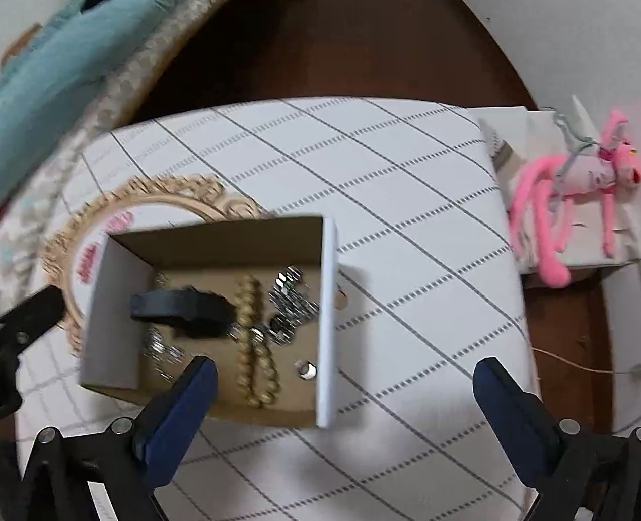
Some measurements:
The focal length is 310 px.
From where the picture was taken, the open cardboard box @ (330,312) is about 162 millimeters away.
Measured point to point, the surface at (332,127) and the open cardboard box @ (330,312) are 221 millimeters apart.
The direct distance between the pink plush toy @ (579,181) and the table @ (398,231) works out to 537 millimeters.
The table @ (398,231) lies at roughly 252 millimeters from the camera.
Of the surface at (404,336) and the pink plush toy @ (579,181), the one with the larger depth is the pink plush toy @ (579,181).
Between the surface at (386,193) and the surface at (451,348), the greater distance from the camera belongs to the surface at (386,193).
